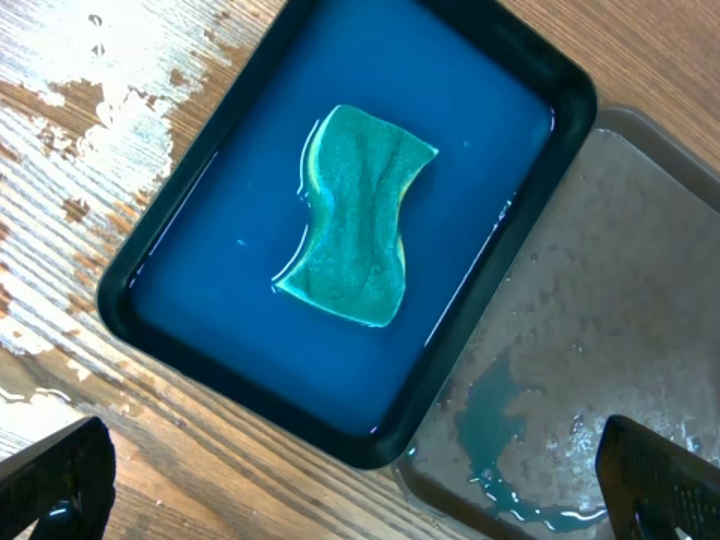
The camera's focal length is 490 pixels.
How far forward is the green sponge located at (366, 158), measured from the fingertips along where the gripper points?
~20.3cm
